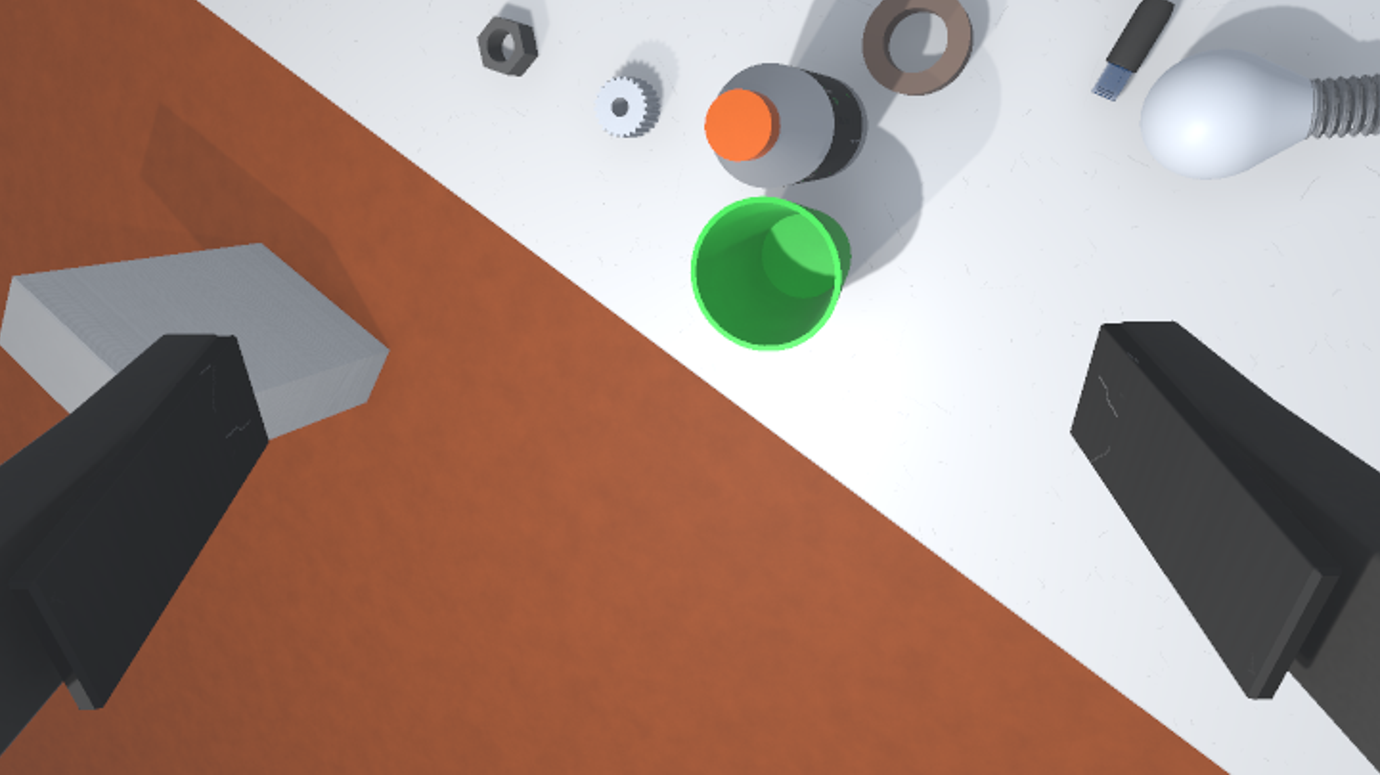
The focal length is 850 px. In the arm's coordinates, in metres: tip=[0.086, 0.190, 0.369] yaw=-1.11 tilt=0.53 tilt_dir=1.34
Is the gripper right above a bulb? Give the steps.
Bulb: pixel (1250, 111)
Spot straight below the gripper: (960, 196)
Gap right in the picture ≈ 0.117 m
Gap up in the picture ≈ 0.039 m
Picture right, in the arm's axes = (cos(yaw), sin(yaw)) = (cos(-1.11), sin(-1.11)) = (0.445, -0.896)
Picture up, in the arm's axes = (-sin(yaw), cos(yaw)) = (0.896, 0.445)
Move = gap right * picture right + gap up * picture up = 0.117 * (0.445, -0.896) + 0.039 * (0.896, 0.445) = (0.087, -0.087) m
Target = tip + move = (0.086, 0.190) + (0.087, -0.087) = (0.173, 0.103) m
Length of the move = sqrt(0.087^2 + (-0.087)^2) = 0.123 m
Lined up (within 0.02 m)? 0.123 >= 0.02, so no
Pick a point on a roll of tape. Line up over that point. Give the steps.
Roll of tape: pixel (898, 12)
Spot straight below the gripper: (960, 196)
Gap right in the picture ≈ -0.034 m
Gap up in the picture ≈ 0.094 m
Picture right, in the arm's axes = (cos(yaw), sin(yaw)) = (cos(-1.11), sin(-1.11)) = (0.445, -0.896)
Picture up, in the arm's axes = (-sin(yaw), cos(yaw)) = (0.896, 0.445)
Move = gap right * picture right + gap up * picture up = -0.034 * (0.445, -0.896) + 0.094 * (0.896, 0.445) = (0.069, 0.072) m
Target = tip + move = (0.086, 0.190) + (0.069, 0.072) = (0.155, 0.262) m
Length of the move = sqrt(0.069^2 + 0.072^2) = 0.100 m
Lined up to begin with (within 0.02 m)? 0.100 >= 0.02, so no
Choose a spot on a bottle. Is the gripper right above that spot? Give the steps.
Bottle: pixel (785, 125)
Spot straight below the gripper: (960, 196)
Gap right in the picture ≈ -0.064 m
Gap up in the picture ≈ 0.037 m
Picture right, in the arm's axes = (cos(yaw), sin(yaw)) = (cos(-1.11), sin(-1.11)) = (0.445, -0.896)
Picture up, in the arm's axes = (-sin(yaw), cos(yaw)) = (0.896, 0.445)
Move = gap right * picture right + gap up * picture up = -0.064 * (0.445, -0.896) + 0.037 * (0.896, 0.445) = (0.005, 0.074) m
Target = tip + move = (0.086, 0.190) + (0.005, 0.074) = (0.091, 0.264) m
Length of the move = sqrt(0.005^2 + 0.074^2) = 0.074 m
Lined up (within 0.02 m)? 0.074 >= 0.02, so no
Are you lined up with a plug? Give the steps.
Plug: pixel (1134, 44)
Spot straight below the gripper: (960, 196)
Gap right in the picture ≈ 0.074 m
Gap up in the picture ≈ 0.073 m
Picture right, in the arm's axes = (cos(yaw), sin(yaw)) = (cos(-1.11), sin(-1.11)) = (0.445, -0.896)
Picture up, in the arm's axes = (-sin(yaw), cos(yaw)) = (0.896, 0.445)
Move = gap right * picture right + gap up * picture up = 0.074 * (0.445, -0.896) + 0.073 * (0.896, 0.445) = (0.098, -0.034) m
Target = tip + move = (0.086, 0.190) + (0.098, -0.034) = (0.184, 0.156) m
Length of the move = sqrt(0.098^2 + (-0.034)^2) = 0.104 m
Lined up (within 0.02 m)? 0.104 >= 0.02, so no
